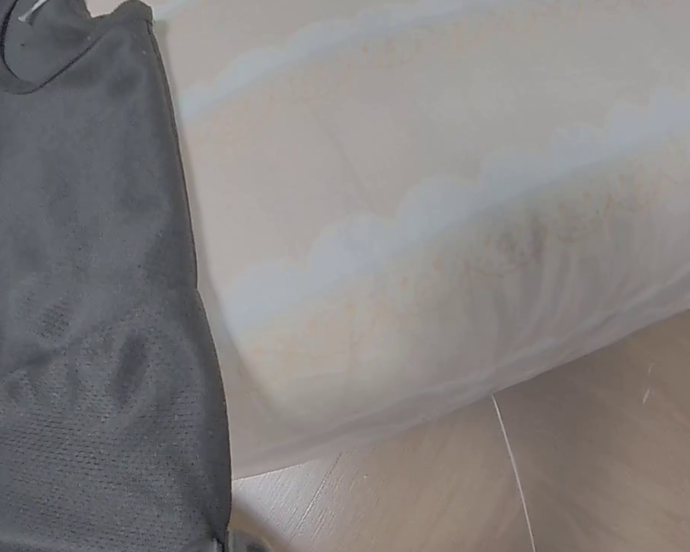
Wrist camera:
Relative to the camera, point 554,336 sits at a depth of 15.0 centimetres.
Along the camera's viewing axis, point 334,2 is 15.2 centimetres out.
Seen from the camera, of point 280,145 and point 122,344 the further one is point 280,145.
